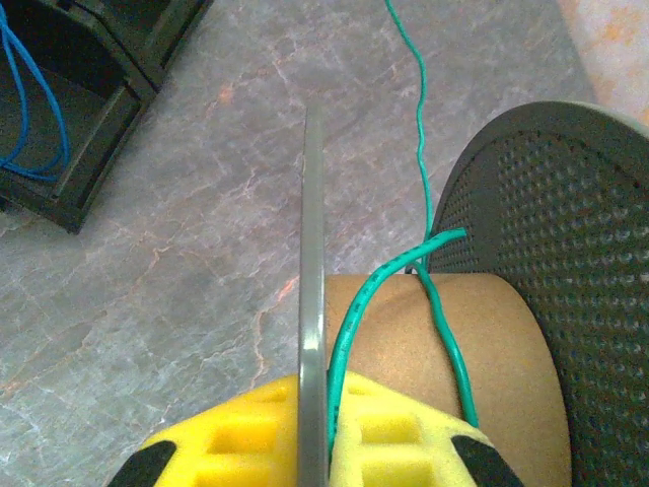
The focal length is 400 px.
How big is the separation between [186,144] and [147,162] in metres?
0.035

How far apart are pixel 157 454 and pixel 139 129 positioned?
309 mm

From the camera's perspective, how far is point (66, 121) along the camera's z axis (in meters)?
0.294

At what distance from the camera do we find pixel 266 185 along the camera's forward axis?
1.153 feet

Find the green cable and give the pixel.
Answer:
[353, 324]

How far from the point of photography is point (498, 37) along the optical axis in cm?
52.9

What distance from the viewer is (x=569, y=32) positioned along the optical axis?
0.602 meters

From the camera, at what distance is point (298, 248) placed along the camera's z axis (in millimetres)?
353

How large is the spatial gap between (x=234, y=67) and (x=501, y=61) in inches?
14.30

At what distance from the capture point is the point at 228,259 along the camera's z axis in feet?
1.068

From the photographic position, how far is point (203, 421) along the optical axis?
0.227ft

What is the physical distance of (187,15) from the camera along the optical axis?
0.316m

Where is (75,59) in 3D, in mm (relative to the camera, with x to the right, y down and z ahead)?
(-169, -128, 273)

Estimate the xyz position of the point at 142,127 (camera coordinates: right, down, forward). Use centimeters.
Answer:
(-14.2, -9.4, 31.8)

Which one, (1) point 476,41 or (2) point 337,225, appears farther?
(1) point 476,41

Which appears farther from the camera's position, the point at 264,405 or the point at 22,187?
the point at 22,187

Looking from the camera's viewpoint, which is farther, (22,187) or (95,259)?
(95,259)

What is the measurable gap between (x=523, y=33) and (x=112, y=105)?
1.807ft
